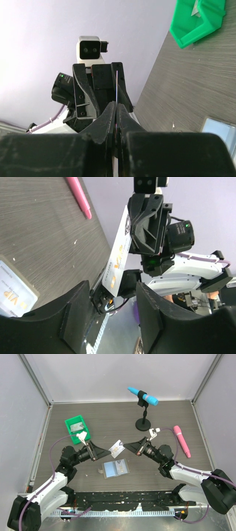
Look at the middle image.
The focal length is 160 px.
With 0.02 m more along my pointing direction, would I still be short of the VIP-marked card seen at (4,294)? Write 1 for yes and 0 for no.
1
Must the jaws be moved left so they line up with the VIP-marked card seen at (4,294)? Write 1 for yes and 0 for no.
1
